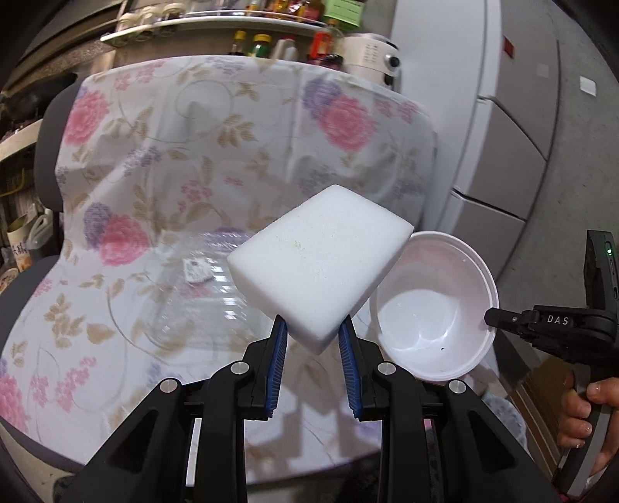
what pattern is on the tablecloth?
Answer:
pink and purple flowers with leaves
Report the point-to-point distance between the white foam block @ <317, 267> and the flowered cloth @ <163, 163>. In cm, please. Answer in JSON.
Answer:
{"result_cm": 32.0}
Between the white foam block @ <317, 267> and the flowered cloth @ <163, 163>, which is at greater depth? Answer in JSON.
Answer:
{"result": "flowered cloth"}
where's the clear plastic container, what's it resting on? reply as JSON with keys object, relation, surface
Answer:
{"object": "clear plastic container", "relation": "on", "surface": "tablecloth"}
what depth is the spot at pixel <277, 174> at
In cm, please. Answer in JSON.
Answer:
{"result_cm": 37.1}
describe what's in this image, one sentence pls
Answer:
A black two-fingered gripper with blue inner pads holds a white block over a cloth-covered table with a white bowl and a clear plastic container, while a hand grips another black device at the right.
